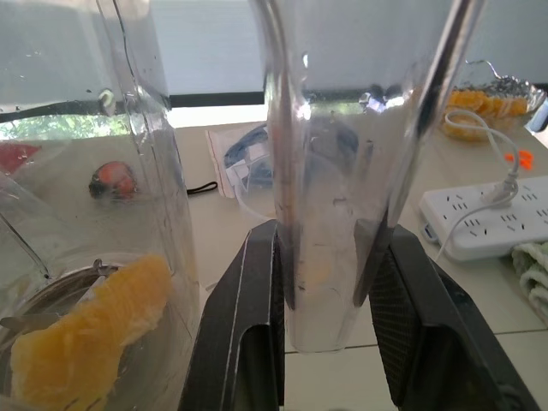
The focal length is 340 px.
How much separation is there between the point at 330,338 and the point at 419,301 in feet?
0.145

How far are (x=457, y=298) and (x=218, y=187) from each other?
396 mm

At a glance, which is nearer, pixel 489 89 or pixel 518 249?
pixel 518 249

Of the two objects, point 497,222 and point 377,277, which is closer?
point 377,277

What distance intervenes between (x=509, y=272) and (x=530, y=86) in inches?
12.41

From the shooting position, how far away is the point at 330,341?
10.0cm

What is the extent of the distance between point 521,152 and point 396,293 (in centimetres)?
53.0

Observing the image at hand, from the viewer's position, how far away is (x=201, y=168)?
1.553 feet

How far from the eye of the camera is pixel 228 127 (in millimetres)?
537

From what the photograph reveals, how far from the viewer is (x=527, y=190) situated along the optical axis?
0.390 m

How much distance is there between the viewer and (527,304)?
319 millimetres

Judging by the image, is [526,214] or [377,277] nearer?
[377,277]

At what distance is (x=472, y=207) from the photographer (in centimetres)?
37.1

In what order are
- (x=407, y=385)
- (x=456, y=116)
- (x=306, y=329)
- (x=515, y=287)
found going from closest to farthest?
1. (x=407, y=385)
2. (x=306, y=329)
3. (x=515, y=287)
4. (x=456, y=116)

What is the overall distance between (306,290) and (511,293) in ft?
1.126

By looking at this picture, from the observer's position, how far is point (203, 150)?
1.647 ft

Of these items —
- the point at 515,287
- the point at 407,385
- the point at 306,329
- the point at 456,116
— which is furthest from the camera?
the point at 456,116

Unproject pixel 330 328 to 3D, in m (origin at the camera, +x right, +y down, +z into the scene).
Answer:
(0.016, 0.034, 0.093)

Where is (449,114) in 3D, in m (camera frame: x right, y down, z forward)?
(0.264, -0.136, 0.495)

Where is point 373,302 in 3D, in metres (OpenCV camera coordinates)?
(0.024, 0.023, 0.079)

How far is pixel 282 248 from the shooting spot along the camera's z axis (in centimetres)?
7.6

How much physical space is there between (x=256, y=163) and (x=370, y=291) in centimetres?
37.8

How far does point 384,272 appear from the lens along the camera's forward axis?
7.2 centimetres
